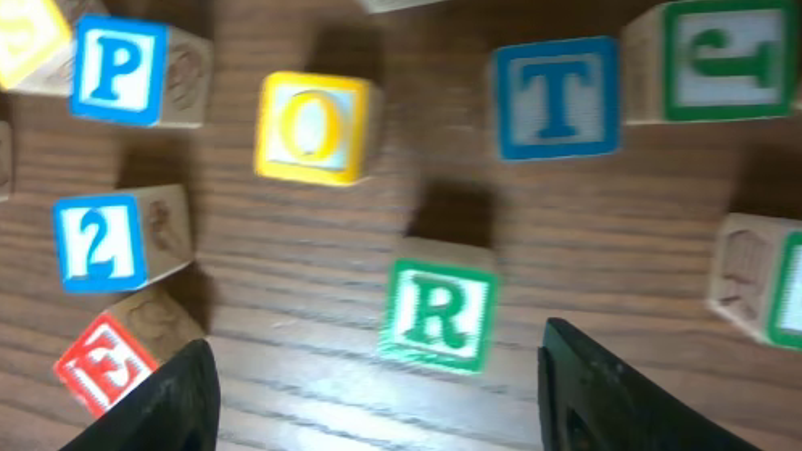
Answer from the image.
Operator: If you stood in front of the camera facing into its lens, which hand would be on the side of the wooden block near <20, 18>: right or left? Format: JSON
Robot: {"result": "right"}
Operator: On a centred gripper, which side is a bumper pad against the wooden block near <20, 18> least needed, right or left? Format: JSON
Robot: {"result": "right"}
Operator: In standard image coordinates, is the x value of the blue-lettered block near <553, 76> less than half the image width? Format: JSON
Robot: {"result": "no"}
